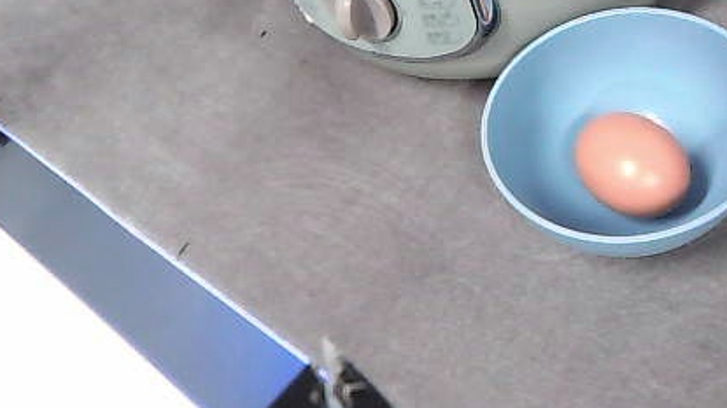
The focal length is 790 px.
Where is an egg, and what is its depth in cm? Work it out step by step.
Pixel: (629, 161)
Edge pixels: (578, 137), (686, 191)
Size in pixels = √((686 − 578)² + (191 − 137)²) = 121 px
Physical size ≈ 5.3 cm
Distance = focal length × physical size / size in pixels = 790 × 5.3 / 121 = 34.6 cm
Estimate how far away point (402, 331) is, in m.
0.392
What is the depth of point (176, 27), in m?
0.548
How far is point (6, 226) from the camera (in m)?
0.521
